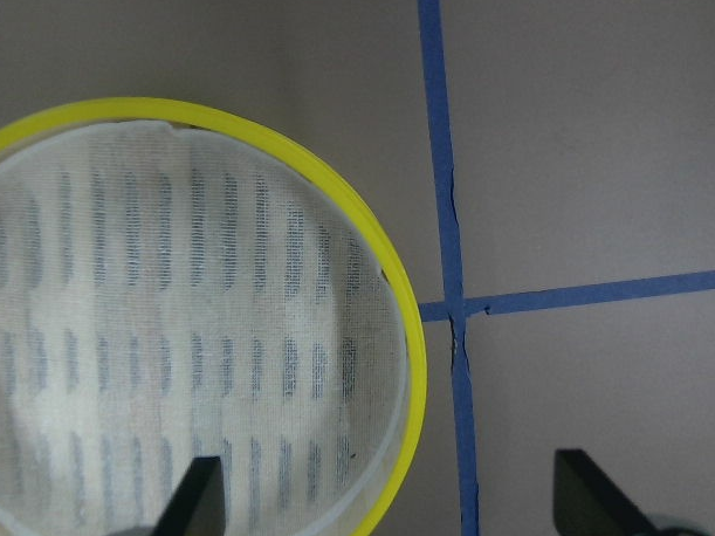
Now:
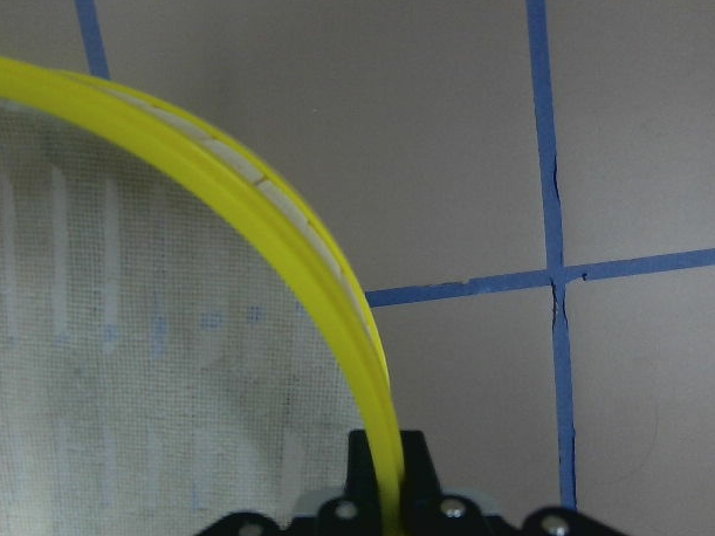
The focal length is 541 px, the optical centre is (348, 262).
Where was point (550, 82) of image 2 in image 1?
[445, 84]
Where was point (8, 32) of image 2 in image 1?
out of view
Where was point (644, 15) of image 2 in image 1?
[554, 9]
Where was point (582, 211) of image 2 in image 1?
[484, 235]
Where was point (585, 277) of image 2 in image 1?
[488, 311]
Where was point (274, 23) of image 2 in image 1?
[114, 3]
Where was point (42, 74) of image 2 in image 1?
moved
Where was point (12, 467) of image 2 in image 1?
out of view
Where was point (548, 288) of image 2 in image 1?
[445, 323]
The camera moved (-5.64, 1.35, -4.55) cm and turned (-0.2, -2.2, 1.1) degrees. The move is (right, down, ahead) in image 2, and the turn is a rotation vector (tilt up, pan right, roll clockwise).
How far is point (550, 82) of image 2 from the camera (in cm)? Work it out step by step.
Match in image 1: (445, 84)
Lens distortion: small
Without the rotation = (445, 84) rotated by (0.2, 2.2, -1.1) degrees = (463, 79)
Shift in x = 463 - 550 = -87 px
Pixels from centre = 463 - 348 = 115 px
Depth = (focal length × move right - pixels from centre × move ahead) / shift = (541 × (-5.64) - 115 × (-4.55)) / (-87) = (-3051.24 - (-523.25)) / (-87) = -2527.99 / (-87) = 29.1 cm
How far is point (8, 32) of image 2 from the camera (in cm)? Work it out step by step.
Match in image 1: out of view, so can't triangulate
Depth by eye ≈ 28.4 cm
